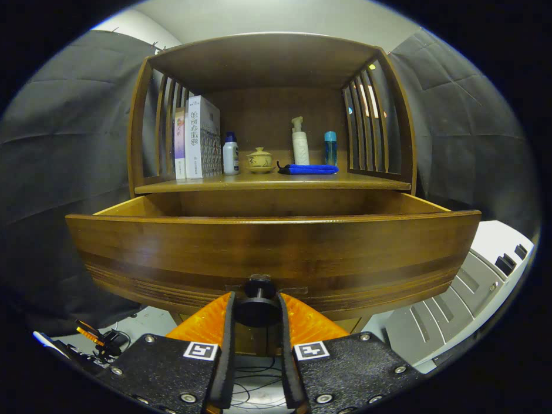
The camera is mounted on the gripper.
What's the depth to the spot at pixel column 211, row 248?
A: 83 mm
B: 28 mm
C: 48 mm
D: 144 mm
D
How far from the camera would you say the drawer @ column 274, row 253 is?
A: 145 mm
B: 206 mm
A
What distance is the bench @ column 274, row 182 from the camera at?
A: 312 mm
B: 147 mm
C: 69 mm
A
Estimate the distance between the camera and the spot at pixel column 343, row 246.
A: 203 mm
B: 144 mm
B
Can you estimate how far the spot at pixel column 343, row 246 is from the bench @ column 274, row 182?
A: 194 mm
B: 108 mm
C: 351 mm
A
